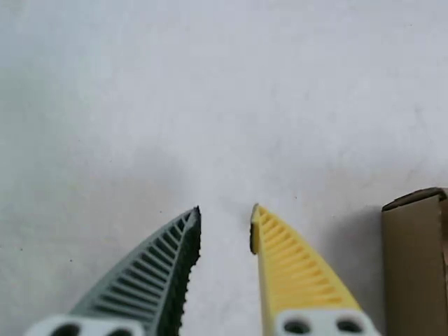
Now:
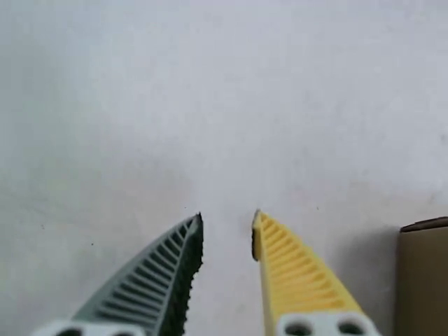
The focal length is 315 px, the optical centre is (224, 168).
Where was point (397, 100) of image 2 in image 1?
[365, 82]
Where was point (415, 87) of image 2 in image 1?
[382, 67]
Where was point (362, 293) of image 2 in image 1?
[350, 278]
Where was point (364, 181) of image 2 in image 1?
[340, 166]
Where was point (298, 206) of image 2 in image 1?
[277, 198]
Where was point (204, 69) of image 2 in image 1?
[170, 75]
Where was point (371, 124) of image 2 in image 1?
[341, 109]
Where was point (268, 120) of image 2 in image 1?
[238, 116]
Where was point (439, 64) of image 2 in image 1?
[404, 42]
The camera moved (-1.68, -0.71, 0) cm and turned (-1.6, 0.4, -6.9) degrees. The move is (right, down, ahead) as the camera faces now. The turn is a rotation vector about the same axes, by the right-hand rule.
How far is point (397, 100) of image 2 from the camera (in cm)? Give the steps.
Same point in image 1: (365, 82)
Lens distortion: small
With the camera's turn undone = (365, 82) rotated by (1.6, -0.4, 6.9) degrees = (373, 90)
Shift in x = 373 − 397 = -24 px
Pixels from centre = 373 − 224 = 149 px
Depth = (focal length × move right − pixels from centre × move ahead) / shift = (315 × (-1.68) − 149 × 0) / (-24) = (-529.2 − 0) / (-24) = -529.2 / (-24) = 22.1 cm
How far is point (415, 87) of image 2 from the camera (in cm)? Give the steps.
Same point in image 1: (382, 67)
Lens distortion: small
With the camera's turn undone = (382, 67) rotated by (1.6, -0.4, 6.9) degrees = (392, 77)
Shift in x = 392 − 415 = -23 px
Pixels from centre = 392 − 224 = 168 px
Depth = (focal length × move right − pixels from centre × move ahead) / shift = (315 × (-1.68) − 168 × 0) / (-23) = (-529.2 − 0) / (-23) = -529.2 / (-23) = 23.0 cm
